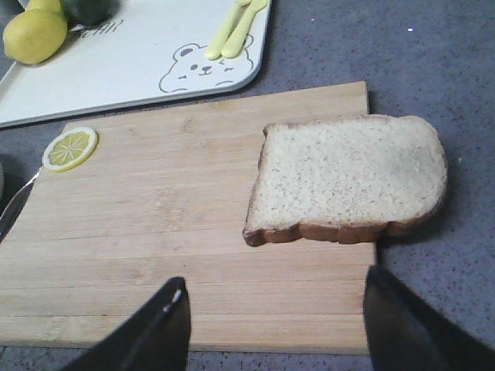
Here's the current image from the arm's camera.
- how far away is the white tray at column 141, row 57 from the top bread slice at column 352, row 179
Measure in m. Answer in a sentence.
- The white tray at column 141, row 57 lies at a distance from the top bread slice at column 352, row 179 of about 0.37 meters.
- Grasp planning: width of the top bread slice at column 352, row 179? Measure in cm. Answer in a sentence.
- The breadth of the top bread slice at column 352, row 179 is about 13 centimeters.
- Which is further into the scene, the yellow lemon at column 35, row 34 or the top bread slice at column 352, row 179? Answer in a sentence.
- Checking the yellow lemon at column 35, row 34 against the top bread slice at column 352, row 179, the farther from the camera turns out to be the yellow lemon.
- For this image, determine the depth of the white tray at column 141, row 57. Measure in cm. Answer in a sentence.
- The camera sees the white tray at column 141, row 57 at a depth of 55 centimeters.
